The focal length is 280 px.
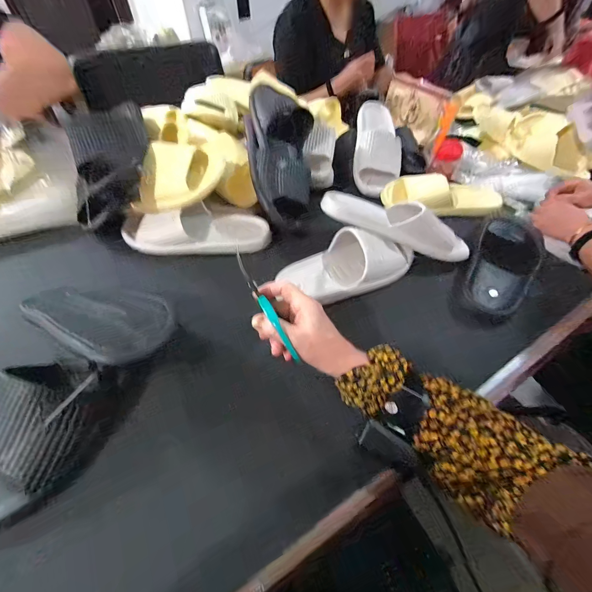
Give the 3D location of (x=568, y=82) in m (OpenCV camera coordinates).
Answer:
(1.426, -1.113, 1.482)

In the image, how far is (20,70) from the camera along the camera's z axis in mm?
614

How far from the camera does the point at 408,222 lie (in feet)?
1.526

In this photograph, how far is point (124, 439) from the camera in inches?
12.91

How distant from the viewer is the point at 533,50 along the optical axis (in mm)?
1736

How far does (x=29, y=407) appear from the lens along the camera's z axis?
0.297 meters

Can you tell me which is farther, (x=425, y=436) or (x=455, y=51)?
(x=455, y=51)

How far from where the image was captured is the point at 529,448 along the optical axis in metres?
0.265

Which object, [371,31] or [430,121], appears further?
[371,31]

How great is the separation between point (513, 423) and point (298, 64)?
4.468 feet

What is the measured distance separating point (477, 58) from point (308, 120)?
1.524 metres

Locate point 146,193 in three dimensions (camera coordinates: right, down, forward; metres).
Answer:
(-0.257, -0.177, 0.489)

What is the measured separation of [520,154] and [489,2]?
0.987 m

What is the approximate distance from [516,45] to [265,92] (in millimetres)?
2372

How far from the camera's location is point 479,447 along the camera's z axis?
271 mm

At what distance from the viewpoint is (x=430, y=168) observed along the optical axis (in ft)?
2.601

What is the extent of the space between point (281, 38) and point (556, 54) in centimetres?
162.1

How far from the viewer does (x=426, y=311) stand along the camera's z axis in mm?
479

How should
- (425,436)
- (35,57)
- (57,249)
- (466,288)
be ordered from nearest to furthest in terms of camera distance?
(425,436)
(466,288)
(57,249)
(35,57)

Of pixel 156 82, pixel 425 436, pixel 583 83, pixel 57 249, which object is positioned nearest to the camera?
pixel 425 436

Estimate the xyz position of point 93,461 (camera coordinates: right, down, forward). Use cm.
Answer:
(-22.0, 18.0, 30.9)

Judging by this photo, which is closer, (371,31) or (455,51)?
(371,31)

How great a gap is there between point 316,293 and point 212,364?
185mm
